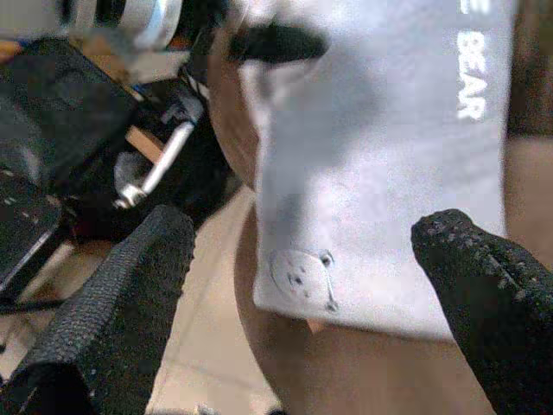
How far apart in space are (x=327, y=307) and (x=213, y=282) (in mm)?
757

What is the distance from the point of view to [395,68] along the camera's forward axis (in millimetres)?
292

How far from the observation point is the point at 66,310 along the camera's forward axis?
6.2 centimetres

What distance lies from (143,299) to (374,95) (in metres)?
0.277

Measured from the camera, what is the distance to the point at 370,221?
0.302 m

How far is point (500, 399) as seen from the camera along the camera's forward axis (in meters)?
0.072

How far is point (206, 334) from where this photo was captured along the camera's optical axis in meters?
0.935

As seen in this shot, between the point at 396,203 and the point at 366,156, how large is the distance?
1.86 inches

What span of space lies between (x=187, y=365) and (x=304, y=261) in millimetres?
717

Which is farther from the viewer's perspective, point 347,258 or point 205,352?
point 205,352

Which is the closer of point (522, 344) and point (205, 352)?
point (522, 344)

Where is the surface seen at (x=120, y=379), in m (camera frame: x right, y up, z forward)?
(-0.028, -0.031, 0.062)

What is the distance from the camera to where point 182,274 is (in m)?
0.092

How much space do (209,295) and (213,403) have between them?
0.934 ft

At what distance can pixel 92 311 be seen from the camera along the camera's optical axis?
0.061 meters

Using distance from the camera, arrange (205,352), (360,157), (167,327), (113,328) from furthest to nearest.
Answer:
(205,352) → (360,157) → (167,327) → (113,328)

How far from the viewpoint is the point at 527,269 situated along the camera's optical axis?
6.8 centimetres

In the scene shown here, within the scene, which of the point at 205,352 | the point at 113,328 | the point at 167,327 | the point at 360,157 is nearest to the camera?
the point at 113,328

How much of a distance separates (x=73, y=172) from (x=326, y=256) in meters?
1.067

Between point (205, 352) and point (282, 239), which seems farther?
point (205, 352)

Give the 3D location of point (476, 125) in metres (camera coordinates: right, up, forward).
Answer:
(0.166, 0.065, 0.288)

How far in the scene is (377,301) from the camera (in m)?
0.299

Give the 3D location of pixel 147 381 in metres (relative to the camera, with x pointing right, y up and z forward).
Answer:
(-0.026, -0.036, 0.071)
